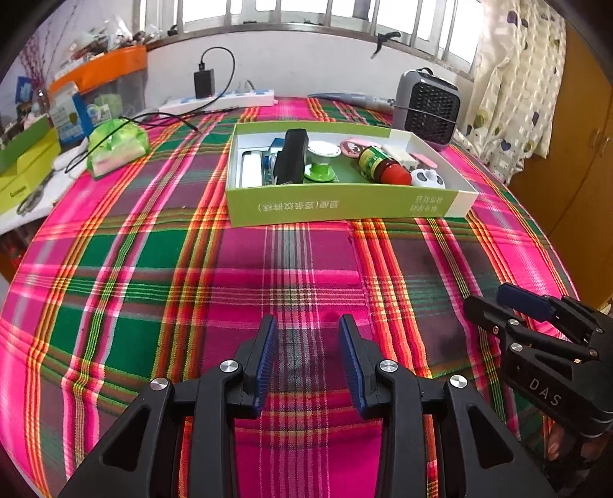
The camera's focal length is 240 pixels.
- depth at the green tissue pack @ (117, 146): 20cm
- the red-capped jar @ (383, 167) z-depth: 21cm
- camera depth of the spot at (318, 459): 8cm
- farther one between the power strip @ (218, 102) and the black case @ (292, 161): the power strip
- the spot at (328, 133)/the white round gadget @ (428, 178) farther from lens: the spot at (328, 133)
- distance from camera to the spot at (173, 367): 11cm
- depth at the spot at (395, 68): 51cm
